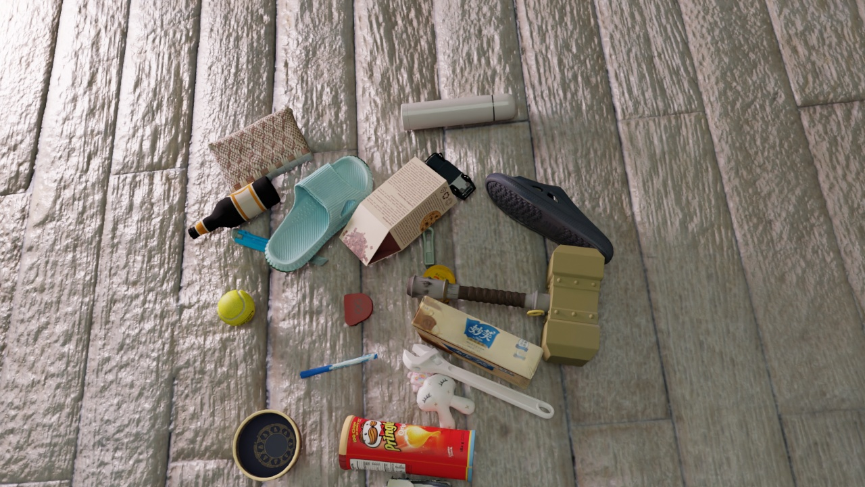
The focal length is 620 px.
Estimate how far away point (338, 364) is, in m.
1.102
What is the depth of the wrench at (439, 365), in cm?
105.9
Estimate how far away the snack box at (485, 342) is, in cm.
102.6
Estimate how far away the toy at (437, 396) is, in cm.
106.3
